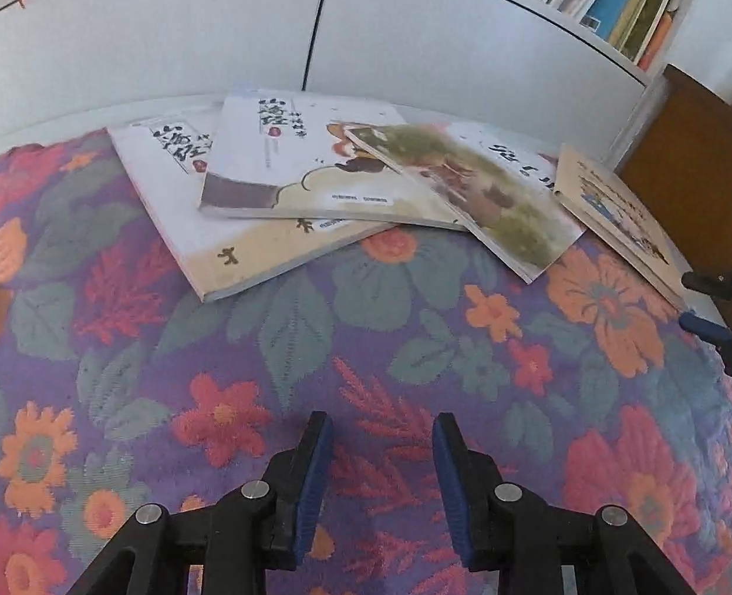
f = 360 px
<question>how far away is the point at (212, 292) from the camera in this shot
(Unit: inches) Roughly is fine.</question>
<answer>approx. 5 inches</answer>
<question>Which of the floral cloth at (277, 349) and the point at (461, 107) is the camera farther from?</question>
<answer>the point at (461, 107)</answer>
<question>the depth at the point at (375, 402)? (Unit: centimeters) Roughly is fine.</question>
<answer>approx. 13 centimeters</answer>
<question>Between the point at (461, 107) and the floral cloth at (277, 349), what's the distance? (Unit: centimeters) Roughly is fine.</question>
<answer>approx. 40 centimeters</answer>
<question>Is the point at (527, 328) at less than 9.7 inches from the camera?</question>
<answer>yes</answer>
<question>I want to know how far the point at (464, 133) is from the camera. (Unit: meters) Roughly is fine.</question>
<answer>approx. 0.32 meters</answer>
